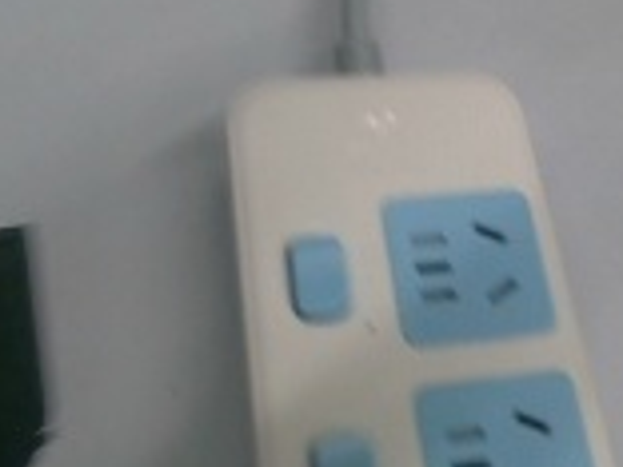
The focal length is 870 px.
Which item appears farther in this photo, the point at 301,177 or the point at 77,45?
the point at 77,45

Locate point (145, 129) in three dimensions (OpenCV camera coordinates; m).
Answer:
(-0.042, -0.027, 0.223)

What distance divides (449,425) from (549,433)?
0.067ft

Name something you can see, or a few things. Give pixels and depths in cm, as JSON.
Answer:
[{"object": "power strip", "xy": [433, 381], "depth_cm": 17.6}]

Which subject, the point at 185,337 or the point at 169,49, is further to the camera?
the point at 169,49

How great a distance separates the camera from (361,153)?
0.637 feet

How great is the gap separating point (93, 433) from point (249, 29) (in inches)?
4.47

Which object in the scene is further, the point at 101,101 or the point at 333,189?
the point at 101,101

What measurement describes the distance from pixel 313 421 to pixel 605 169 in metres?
0.11

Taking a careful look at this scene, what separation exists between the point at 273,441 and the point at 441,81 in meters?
0.09

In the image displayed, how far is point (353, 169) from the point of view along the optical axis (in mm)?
192

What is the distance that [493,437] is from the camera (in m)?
0.17

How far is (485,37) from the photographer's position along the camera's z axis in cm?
24.6

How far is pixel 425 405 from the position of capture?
6.86 inches

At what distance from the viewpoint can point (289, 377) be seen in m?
0.17

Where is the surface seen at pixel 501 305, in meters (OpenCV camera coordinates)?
(0.041, 0.015, 0.183)

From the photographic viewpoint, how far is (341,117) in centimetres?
19.7

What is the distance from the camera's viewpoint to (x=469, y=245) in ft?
0.62
